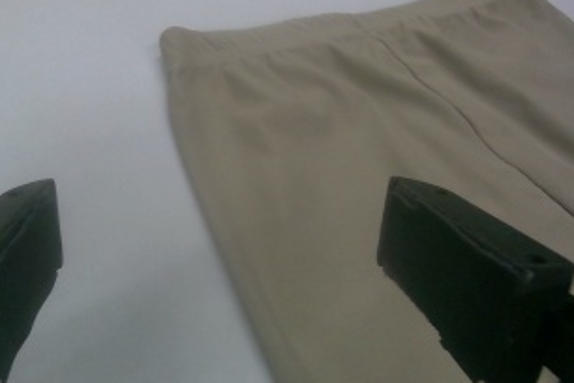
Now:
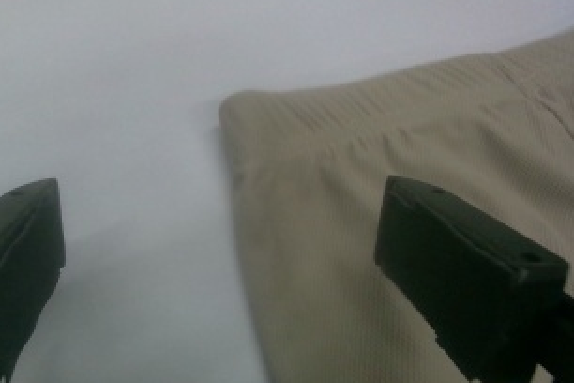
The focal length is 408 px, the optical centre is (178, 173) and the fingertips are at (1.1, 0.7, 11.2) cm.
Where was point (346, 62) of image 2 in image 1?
[244, 16]
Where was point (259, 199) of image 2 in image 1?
[184, 87]
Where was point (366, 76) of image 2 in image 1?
[257, 25]
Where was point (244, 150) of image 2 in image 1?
[172, 57]
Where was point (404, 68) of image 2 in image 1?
[283, 20]
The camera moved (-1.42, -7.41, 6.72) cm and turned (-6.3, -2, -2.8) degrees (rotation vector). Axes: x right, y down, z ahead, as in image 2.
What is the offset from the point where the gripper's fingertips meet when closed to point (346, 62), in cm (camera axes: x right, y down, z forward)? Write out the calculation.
Same point in image 1: (244, 16)
Lens distortion: small
Corrected for the turn = (244, 16) rotated by (6.3, 2, 2.8) degrees = (272, -35)
Shift in y = -35 - 62 = -97 px
Pixels from centre = -35 - 173 = -208 px
Depth = (focal length * move down - pixels from centre * move ahead) / shift = (408 * (-7.41) - (-208) * 6.72) / (-97) = (-3023.28 - (-1397.76)) / (-97) = -1625.52 / (-97) = 16.8 cm
Right of the camera = (x - centre x) * depth / focal length = (346 - 178) * 16.8 / 408 = 6.9 cm
Down from the camera = (y - centre y) * depth / focal length = (62 - 173) * 16.8 / 408 = -4.6 cm
From the fingertips = (right, down, depth) - fingertips = (6.9, -4.6, 16.8) - (1.1, 0.7, 11.2) = (5.8, -5.3, 5.6) cm
Would closing now pinch that exact spot? no
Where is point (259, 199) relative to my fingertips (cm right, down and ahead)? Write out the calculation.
Same point in image 1: (184, 87)
Lens distortion: small
Corrected for the turn = (184, 87) rotated by (6.3, 2, 2.8) degrees = (204, 39)
Shift in y = 39 - 199 = -160 px
Pixels from centre = 39 - 173 = -134 px
Depth = (focal length * move down - pixels from centre * move ahead) / shift = (408 * (-7.41) - (-134) * 6.72) / (-160) = (-3023.28 - (-900.48)) / (-160) = -2122.8 / (-160) = 13.3 cm
Right of the camera = (x - centre x) * depth / focal length = (259 - 178) * 13.3 / 408 = 2.6 cm
Down from the camera = (y - centre y) * depth / focal length = (199 - 173) * 13.3 / 408 = 0.8 cm
From the fingertips = (right, down, depth) - fingertips = (2.6, 0.8, 13.3) - (1.1, 0.7, 11.2) = (1.5, 0.1, 2.1) cm
Would closing now pinch that exact spot? no
